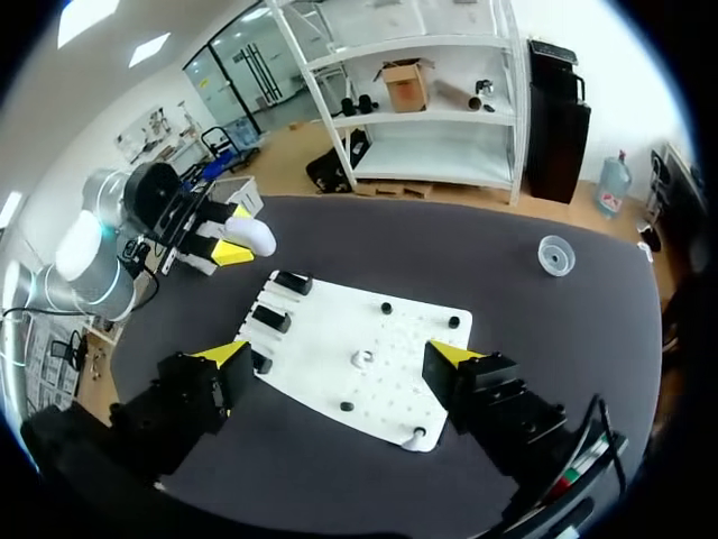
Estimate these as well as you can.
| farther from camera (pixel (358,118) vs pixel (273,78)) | Pixel (273,78) |
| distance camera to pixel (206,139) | 314.2 centimetres |
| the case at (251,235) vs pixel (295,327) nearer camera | The case at (251,235) |
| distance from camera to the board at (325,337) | 28.0 centimetres |
